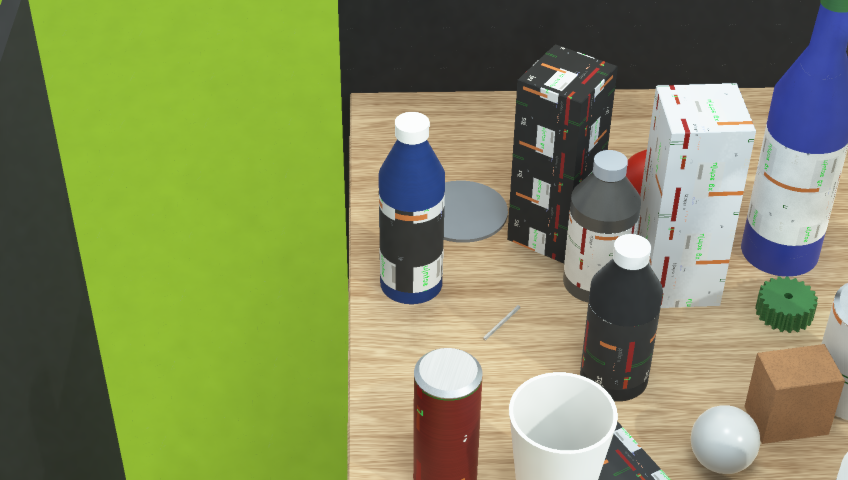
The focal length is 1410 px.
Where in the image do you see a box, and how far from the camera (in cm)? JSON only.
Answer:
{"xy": [694, 188], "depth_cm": 123.3}

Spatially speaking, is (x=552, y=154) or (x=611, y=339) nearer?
(x=611, y=339)

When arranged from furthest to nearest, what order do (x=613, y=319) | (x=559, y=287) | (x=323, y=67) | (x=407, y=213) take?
(x=323, y=67)
(x=559, y=287)
(x=407, y=213)
(x=613, y=319)

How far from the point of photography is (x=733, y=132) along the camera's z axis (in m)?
1.20

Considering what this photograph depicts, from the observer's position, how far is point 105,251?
2.55 meters

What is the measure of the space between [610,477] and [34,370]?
67.2 centimetres

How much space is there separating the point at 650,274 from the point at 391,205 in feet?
0.79

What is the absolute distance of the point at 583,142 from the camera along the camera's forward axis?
1288 mm

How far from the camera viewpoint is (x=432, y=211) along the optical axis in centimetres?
126.3

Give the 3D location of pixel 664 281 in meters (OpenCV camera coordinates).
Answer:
(0.223, 0.039, 1.305)

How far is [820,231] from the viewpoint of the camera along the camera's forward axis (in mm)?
1337

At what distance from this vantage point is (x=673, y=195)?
1.24 m

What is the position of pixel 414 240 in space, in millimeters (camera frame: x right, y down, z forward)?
(-9, 0, 1277)

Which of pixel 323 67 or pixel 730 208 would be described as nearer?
pixel 730 208

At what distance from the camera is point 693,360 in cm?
127.8

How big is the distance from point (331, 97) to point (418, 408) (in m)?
1.88

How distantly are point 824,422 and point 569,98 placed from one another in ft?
1.17

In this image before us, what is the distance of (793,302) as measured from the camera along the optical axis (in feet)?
4.28

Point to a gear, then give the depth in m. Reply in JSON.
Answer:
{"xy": [786, 304], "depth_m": 1.303}
